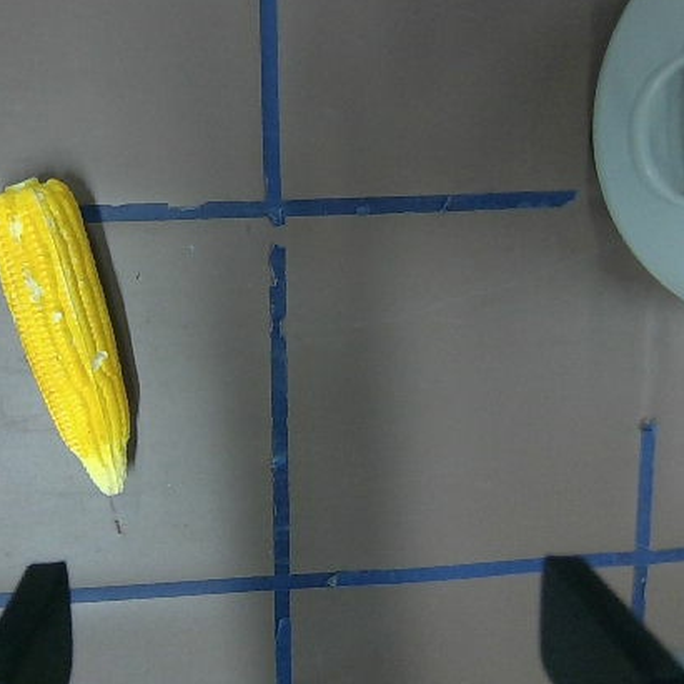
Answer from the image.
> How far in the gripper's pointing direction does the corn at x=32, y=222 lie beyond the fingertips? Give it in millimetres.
Roughly 249 millimetres.
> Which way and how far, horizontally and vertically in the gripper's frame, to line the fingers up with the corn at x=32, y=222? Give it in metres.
0.120 metres to the left, then 0.072 metres up.
